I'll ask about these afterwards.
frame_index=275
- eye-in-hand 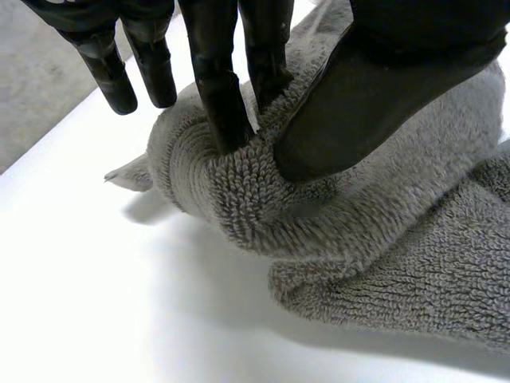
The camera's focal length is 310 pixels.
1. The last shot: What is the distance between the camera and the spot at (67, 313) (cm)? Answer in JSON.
{"result_cm": 30.4}
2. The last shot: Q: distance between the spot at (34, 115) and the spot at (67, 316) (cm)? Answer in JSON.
{"result_cm": 49.4}
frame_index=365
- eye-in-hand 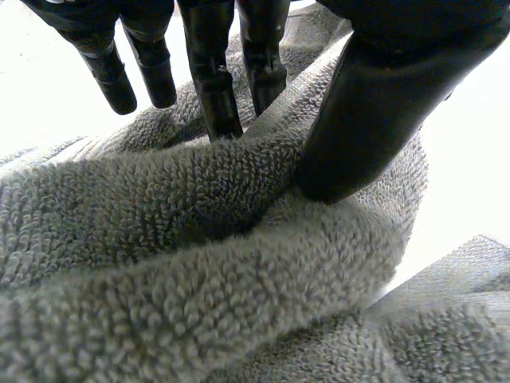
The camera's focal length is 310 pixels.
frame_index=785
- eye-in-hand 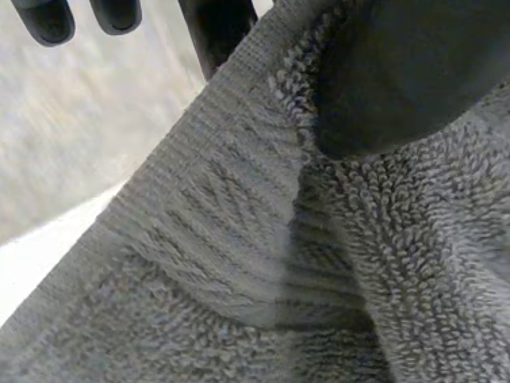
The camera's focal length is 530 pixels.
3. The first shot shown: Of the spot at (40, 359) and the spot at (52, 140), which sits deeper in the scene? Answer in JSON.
{"result": "spot at (52, 140)"}
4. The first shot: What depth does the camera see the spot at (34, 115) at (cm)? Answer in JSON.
{"result_cm": 61.8}
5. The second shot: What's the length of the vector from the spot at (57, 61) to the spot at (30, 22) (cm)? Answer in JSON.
{"result_cm": 10.3}
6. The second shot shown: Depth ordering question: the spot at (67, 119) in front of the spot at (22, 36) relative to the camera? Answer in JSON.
{"result": true}
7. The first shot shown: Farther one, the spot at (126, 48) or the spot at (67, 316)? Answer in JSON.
{"result": "spot at (126, 48)"}
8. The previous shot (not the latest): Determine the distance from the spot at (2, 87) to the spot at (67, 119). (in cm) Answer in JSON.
{"result_cm": 21.9}
